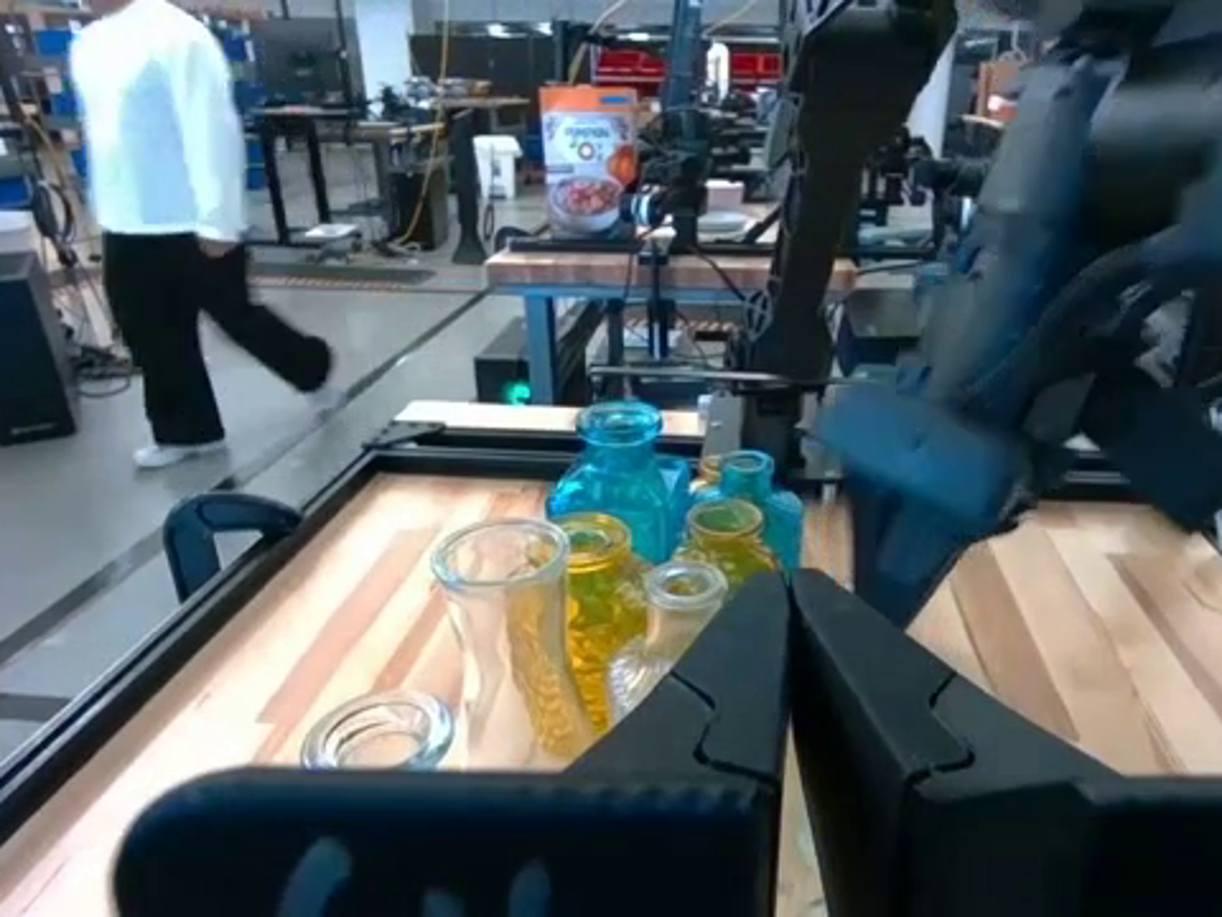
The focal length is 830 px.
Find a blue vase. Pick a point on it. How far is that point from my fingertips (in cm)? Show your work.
Where the fingertips would meet: pixel (795, 611), depth ~ 11.0 cm
Blue vase: pixel (744, 482), depth ~ 43.0 cm
Forward = object depth - fingertip depth = 43.0 - 11.0 = 32.0 cm
Right of the fingertips ~ 0.4 cm
Down from the fingertips ~ -1.1 cm
Distance = sqrt(forward**2 + right**2 + down**2) = sqrt(32.0**2 + 0.4**2 + (-1.1)**2) = 32.0 cm
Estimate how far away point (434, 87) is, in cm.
509.3
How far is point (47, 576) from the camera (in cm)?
217.8
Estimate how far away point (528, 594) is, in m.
0.273
